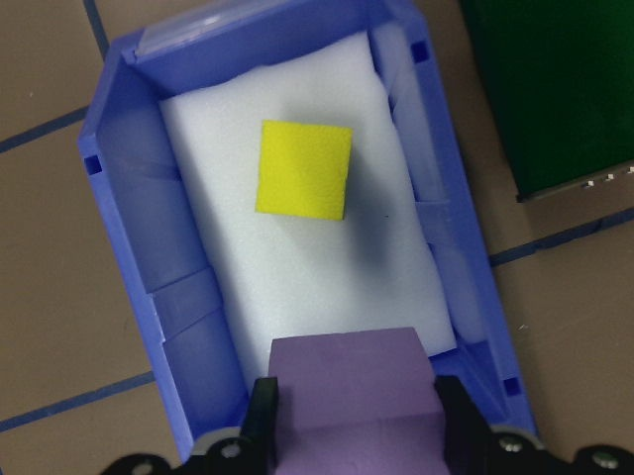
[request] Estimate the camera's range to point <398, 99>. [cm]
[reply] 31.6
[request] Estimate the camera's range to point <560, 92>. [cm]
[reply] 30.9
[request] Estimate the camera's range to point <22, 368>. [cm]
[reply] 42.7
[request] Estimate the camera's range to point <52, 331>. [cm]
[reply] 42.2
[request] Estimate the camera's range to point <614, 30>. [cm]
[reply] 30.2
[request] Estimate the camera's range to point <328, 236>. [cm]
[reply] 36.2
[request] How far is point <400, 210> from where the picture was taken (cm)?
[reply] 35.7
